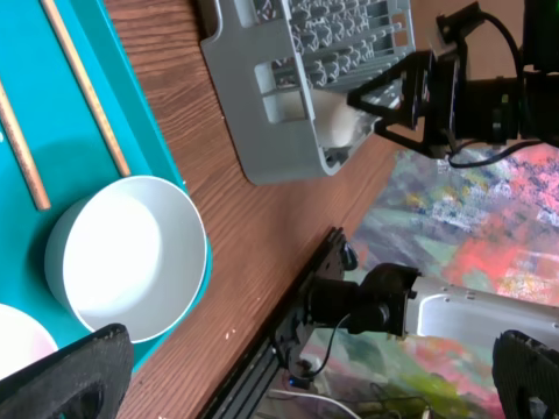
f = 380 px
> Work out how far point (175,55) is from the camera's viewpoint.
372 millimetres.
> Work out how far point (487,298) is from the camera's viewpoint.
403 millimetres.
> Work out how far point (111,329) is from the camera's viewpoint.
92 millimetres.
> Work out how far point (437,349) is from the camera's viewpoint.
1154 millimetres.
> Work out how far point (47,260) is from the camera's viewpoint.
260 millimetres.
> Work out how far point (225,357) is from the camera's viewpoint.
424 millimetres.
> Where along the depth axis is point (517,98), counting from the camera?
308 millimetres.
